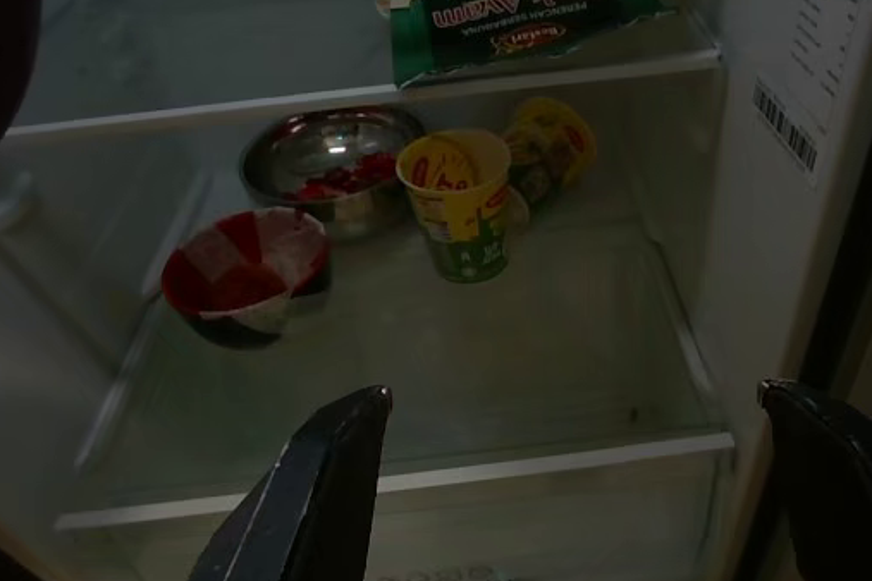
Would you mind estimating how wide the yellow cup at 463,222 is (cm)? 6.8
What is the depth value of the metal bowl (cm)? 64.1
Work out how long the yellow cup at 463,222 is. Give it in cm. 12.0
